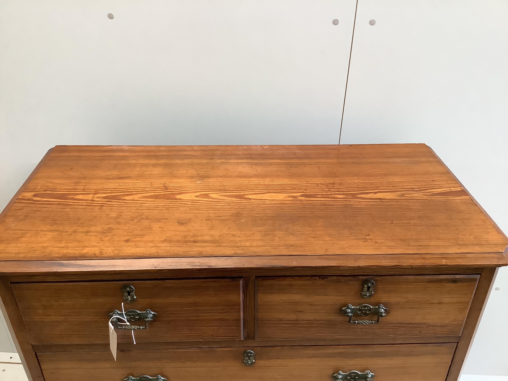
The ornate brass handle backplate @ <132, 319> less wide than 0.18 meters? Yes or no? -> Yes
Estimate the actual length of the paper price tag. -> 0.077 meters
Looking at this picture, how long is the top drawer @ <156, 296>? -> 0.445 meters
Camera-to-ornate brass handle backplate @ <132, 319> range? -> 1.116 meters
